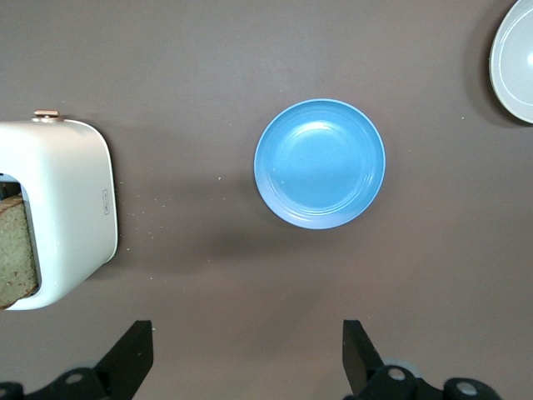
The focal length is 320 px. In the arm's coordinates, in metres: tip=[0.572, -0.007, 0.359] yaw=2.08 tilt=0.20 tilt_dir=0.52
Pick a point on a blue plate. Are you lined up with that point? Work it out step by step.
Blue plate: pixel (319, 166)
Spot straight below the gripper: (262, 180)
Offset right in the image ≈ 0.089 m
Offset up in the image ≈ 0.019 m
Image right, in the arm's axes = (cos(yaw), sin(yaw)) = (cos(2.08), sin(2.08)) = (-0.487, 0.873)
Image up, in the arm's axes = (-sin(yaw), cos(yaw)) = (-0.873, -0.487)
Move = offset right × image right + offset up × image up = 0.089 × (-0.487, 0.873) + 0.019 × (-0.873, -0.487) = (-0.060, 0.068) m
Goal = tip + move = (0.572, -0.007) + (-0.060, 0.068) = (0.512, 0.061) m
Distance to move = √((-0.060)² + 0.068²) = 0.091 m
Lined up (within 0.02 m)? 0.091 ≥ 0.02, so no
